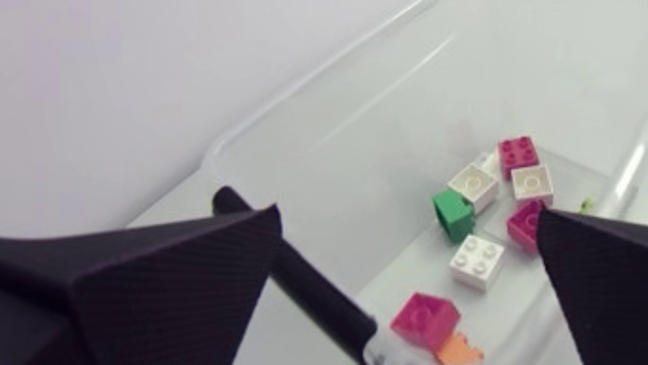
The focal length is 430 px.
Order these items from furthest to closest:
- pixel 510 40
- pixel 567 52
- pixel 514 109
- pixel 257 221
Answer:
pixel 514 109 → pixel 510 40 → pixel 567 52 → pixel 257 221

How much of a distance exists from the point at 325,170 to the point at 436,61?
0.382 feet

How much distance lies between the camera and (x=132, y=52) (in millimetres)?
423

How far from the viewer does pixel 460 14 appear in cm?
29.8

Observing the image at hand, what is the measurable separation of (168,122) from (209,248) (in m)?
0.45

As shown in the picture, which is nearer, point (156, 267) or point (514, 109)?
point (156, 267)

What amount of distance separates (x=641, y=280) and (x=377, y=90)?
0.24 meters

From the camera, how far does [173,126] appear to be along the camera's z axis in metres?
0.49

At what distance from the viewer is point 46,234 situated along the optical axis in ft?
1.47

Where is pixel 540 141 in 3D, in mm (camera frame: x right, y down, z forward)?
(204, -34, 370)

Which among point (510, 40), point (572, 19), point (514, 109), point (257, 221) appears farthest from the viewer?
point (514, 109)

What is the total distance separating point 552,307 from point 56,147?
1.574ft

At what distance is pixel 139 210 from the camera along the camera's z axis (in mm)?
515

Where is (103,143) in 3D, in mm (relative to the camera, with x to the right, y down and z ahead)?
(-255, -33, 450)

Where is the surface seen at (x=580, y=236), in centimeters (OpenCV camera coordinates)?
(5.2, 1.3, 7.8)

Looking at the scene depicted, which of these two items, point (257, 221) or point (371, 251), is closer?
point (257, 221)

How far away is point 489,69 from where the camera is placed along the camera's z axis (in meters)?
0.34

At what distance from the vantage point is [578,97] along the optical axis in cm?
30.6

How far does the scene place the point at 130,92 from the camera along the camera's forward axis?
17.42 inches

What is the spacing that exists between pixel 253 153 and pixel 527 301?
221 millimetres

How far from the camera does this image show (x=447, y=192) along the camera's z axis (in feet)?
1.12

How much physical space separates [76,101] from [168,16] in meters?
0.14

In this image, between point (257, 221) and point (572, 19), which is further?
point (572, 19)
